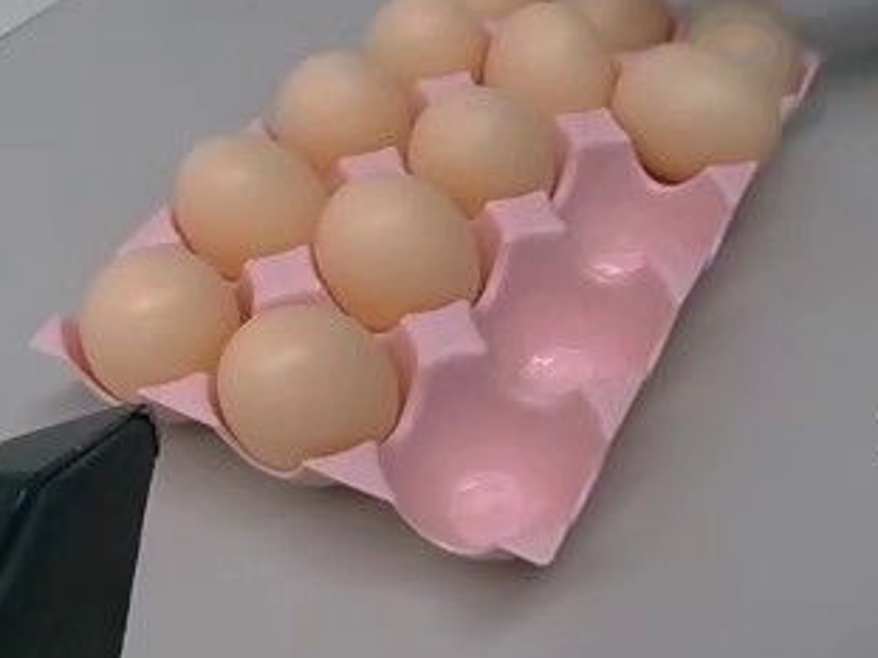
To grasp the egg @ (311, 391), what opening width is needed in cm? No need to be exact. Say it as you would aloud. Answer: Four centimetres.
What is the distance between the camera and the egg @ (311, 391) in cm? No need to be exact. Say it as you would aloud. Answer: Twenty-four centimetres.
